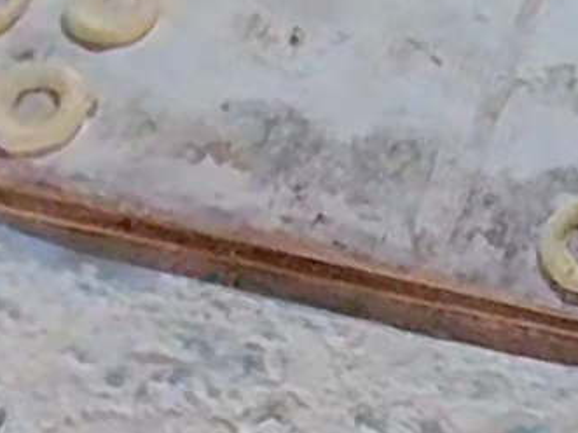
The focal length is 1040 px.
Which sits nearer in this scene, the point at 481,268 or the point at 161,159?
the point at 481,268

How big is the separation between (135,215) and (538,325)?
0.243m

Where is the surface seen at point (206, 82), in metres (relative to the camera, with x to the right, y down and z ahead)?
(-0.049, -0.084, 0.674)

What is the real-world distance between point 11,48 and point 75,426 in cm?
25.8

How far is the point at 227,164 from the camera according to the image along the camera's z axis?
637mm

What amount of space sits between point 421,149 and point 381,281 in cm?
8.3

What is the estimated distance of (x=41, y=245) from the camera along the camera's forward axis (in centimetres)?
65.9

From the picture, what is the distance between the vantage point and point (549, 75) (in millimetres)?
622

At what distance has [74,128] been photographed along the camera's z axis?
672 mm

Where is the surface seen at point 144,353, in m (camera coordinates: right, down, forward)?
(-0.076, 0.075, 0.612)

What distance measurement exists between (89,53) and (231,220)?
16.5 centimetres

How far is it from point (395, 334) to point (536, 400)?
0.087 meters

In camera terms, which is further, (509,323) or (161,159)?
(161,159)

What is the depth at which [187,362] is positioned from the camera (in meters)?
0.602

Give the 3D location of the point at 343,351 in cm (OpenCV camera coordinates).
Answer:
(3.1, 7.4, 58.4)

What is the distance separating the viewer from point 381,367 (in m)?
0.577

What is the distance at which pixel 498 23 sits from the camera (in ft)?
2.133

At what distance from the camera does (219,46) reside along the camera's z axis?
27.02 inches

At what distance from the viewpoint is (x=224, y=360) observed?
0.597 m

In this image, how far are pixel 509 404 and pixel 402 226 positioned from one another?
0.116m
